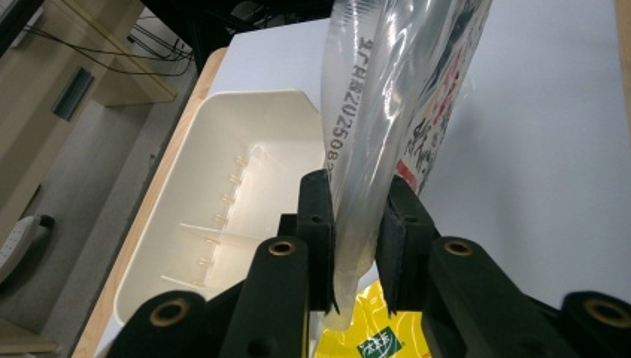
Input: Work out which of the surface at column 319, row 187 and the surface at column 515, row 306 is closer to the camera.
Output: The surface at column 515, row 306
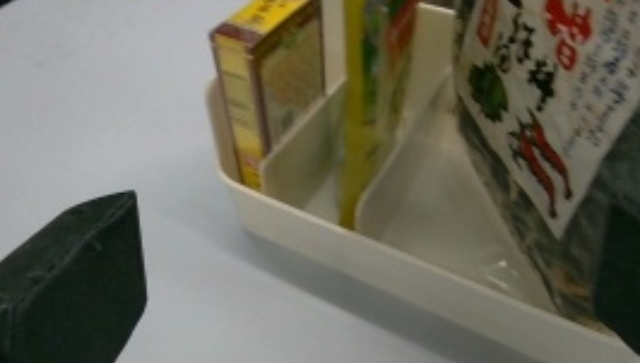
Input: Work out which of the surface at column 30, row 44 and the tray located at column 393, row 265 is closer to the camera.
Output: The tray located at column 393, row 265
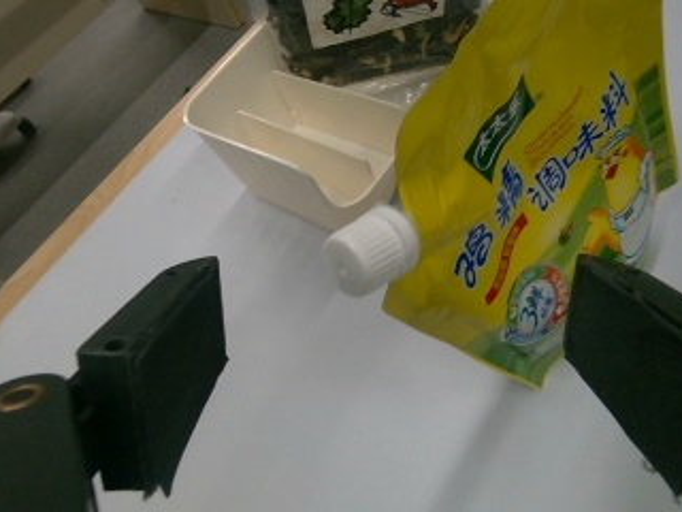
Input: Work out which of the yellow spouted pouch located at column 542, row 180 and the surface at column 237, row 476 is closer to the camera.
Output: The yellow spouted pouch located at column 542, row 180
